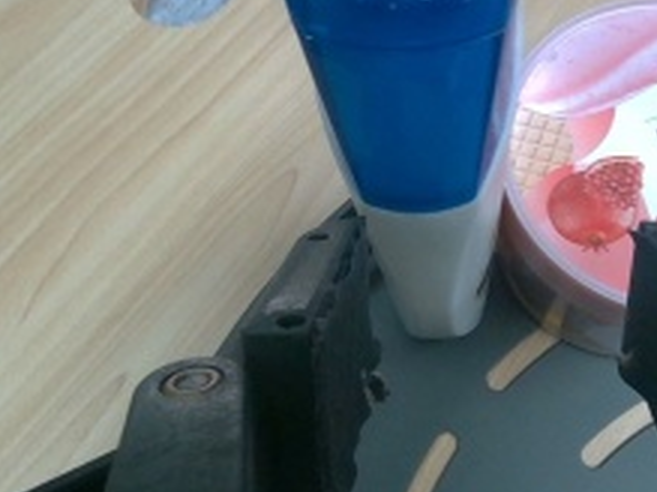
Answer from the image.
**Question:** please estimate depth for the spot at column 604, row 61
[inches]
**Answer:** 6.8 inches.

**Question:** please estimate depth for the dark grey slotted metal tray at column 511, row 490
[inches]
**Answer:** 8.2 inches.

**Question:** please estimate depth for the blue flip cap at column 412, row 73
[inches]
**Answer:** 3.4 inches.

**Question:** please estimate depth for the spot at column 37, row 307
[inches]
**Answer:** 10.5 inches.

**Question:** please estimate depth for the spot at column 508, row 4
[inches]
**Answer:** 3.2 inches.

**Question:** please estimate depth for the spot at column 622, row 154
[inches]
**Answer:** 6.4 inches.

